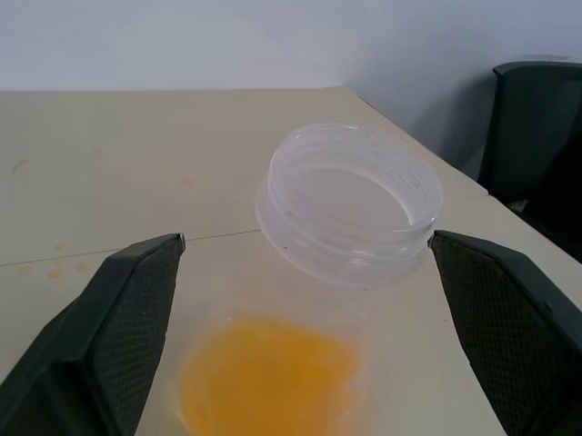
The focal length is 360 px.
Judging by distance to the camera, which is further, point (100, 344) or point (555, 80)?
point (555, 80)

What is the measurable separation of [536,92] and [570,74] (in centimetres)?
8.5

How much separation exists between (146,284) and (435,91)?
34.63 inches

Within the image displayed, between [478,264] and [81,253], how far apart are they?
0.272 meters

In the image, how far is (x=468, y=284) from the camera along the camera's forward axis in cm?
8.2

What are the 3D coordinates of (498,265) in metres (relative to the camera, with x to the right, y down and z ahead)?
(0.043, 0.010, 0.072)

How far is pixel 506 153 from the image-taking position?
0.794 metres

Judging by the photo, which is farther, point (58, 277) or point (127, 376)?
point (58, 277)

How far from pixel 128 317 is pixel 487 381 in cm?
7.3

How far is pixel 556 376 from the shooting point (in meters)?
0.057

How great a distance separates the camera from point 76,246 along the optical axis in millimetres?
272

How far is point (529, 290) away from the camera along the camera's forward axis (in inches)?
2.55

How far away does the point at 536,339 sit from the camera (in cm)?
6.1

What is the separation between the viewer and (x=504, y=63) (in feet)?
2.716

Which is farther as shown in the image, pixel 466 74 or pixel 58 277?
pixel 466 74

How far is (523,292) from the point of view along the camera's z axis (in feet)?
0.213

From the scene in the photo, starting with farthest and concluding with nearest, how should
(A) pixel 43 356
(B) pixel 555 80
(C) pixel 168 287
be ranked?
(B) pixel 555 80, (C) pixel 168 287, (A) pixel 43 356

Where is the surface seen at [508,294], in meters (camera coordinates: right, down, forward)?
(0.043, 0.015, 0.068)

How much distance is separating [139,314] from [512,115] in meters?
0.915

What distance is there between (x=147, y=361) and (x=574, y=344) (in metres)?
0.077

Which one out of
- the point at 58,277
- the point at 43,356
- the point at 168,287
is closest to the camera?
the point at 43,356

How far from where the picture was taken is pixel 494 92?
2.806 ft

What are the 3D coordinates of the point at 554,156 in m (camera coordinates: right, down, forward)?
(0.607, -0.139, 0.802)
